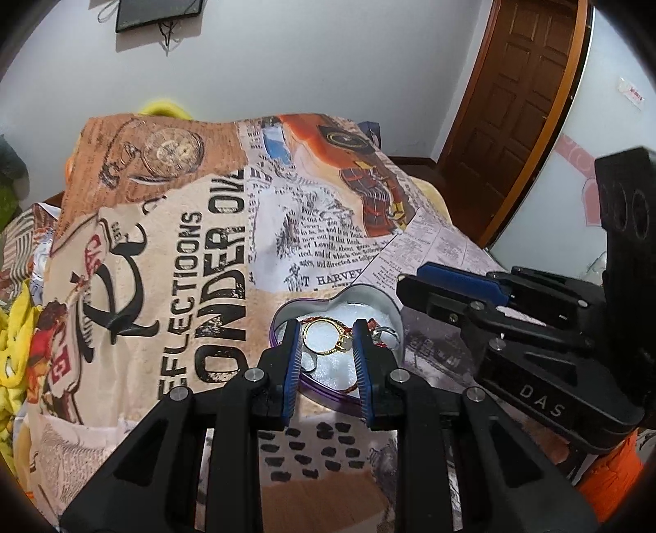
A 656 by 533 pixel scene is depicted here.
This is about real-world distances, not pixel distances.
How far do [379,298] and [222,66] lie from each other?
50.09 inches

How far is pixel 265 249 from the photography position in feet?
0.740

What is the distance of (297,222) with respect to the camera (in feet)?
0.887

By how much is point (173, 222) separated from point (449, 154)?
2.173 metres

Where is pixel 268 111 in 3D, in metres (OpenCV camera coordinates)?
(-0.321, -0.815, 1.144)

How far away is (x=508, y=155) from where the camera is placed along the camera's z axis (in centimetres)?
132.0

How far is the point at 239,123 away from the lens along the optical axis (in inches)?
24.80

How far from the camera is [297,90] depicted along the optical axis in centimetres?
111.6

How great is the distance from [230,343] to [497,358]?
0.536ft

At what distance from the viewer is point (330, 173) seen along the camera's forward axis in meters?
0.473

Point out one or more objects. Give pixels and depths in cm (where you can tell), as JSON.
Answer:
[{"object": "heart-shaped tin", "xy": [379, 297], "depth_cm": 20.2}, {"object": "brown door", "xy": [517, 103], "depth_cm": 109.8}, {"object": "gold ring", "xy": [324, 337]}, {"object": "bedspread", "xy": [197, 254], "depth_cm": 21.3}]

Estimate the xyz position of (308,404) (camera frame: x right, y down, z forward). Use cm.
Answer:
(-1.5, 10.0, 16.0)

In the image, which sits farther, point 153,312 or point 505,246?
point 505,246

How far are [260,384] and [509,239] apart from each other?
1.345m

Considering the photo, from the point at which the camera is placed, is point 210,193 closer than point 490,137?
Yes

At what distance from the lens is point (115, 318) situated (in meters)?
0.138

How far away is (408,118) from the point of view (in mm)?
1574

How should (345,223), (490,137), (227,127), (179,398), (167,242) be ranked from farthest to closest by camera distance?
(490,137) > (227,127) > (345,223) > (167,242) > (179,398)
